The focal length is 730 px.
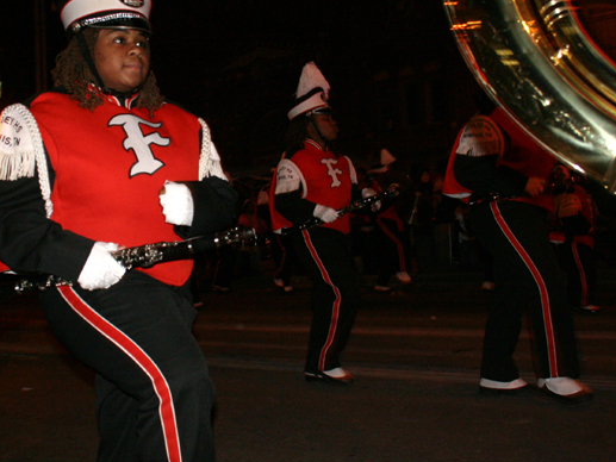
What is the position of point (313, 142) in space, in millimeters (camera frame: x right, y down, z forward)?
(47, -739, 6047)

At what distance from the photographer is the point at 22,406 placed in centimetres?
531

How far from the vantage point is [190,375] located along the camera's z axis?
2172 millimetres

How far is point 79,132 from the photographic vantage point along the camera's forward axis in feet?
8.05

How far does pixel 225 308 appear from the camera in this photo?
35.4 feet

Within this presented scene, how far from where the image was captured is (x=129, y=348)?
2.22m

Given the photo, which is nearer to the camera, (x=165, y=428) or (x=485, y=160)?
(x=165, y=428)

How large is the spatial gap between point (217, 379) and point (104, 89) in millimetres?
3740

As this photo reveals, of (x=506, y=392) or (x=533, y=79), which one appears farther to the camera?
(x=506, y=392)

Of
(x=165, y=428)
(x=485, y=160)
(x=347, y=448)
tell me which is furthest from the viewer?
(x=485, y=160)

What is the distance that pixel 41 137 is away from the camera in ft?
7.74

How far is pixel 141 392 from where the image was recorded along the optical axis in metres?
2.19

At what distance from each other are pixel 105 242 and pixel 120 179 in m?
0.24

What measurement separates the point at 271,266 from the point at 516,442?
1476 centimetres

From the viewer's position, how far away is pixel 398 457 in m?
3.76

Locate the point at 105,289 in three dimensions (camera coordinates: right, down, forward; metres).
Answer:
(-0.66, 0.19, 2.34)

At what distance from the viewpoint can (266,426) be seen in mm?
4501

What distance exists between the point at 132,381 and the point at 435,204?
11.8 m

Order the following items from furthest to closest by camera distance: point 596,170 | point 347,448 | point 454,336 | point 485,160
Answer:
point 454,336, point 485,160, point 347,448, point 596,170

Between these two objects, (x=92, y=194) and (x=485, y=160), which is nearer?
(x=92, y=194)

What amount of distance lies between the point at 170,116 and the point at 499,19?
169 centimetres

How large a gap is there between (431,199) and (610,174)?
40.7 feet

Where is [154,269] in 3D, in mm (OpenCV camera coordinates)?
(-530, 133, 2488)
